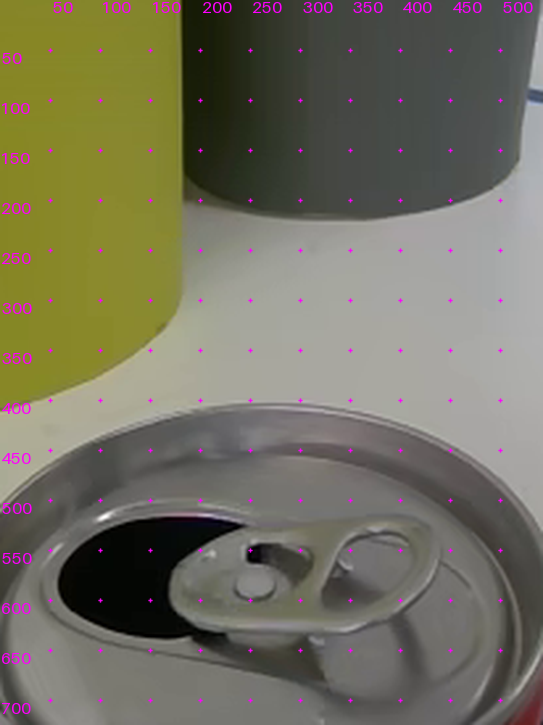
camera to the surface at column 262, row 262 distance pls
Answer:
399 millimetres.
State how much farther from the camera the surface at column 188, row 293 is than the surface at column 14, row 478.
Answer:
94 millimetres.
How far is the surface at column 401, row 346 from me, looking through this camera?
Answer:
335 millimetres.
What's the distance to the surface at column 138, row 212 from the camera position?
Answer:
325 millimetres.
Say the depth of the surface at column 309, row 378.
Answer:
321 millimetres.
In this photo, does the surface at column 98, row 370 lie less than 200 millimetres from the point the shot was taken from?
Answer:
No.
